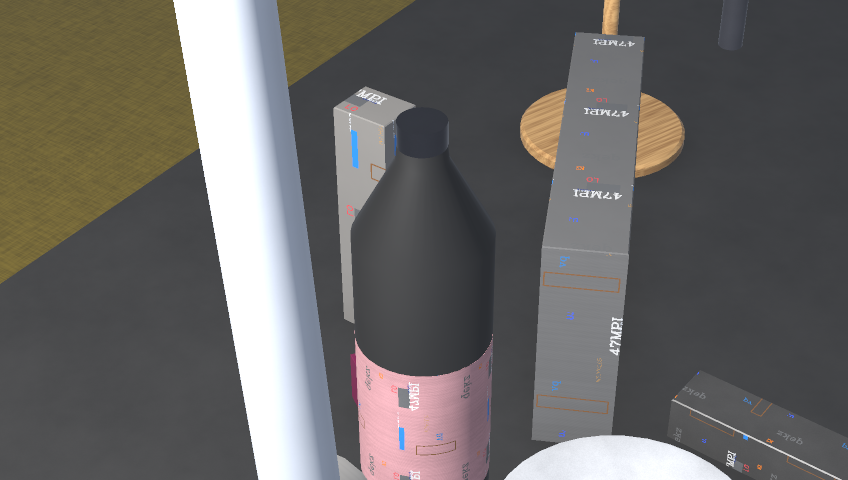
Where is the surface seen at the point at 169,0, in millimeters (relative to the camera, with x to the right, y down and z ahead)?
(-530, -499, 2973)

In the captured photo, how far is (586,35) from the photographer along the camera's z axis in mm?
1177

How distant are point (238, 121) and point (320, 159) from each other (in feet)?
2.29

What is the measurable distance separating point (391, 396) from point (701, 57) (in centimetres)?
75.2

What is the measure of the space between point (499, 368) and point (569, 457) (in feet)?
0.39

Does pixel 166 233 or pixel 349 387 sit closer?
pixel 349 387

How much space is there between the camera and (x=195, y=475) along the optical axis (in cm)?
102.1

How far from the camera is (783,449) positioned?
0.99 metres

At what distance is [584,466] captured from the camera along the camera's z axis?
101.0 centimetres

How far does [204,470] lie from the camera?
1.02 metres

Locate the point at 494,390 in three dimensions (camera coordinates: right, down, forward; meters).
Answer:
(0.054, 0.115, 1.091)

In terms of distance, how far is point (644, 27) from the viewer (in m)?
1.56

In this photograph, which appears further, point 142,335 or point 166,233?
point 166,233

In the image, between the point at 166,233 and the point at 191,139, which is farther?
the point at 191,139

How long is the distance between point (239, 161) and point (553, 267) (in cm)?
33.7

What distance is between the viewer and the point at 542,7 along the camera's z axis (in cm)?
160.2

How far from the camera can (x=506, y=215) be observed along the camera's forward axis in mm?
1277
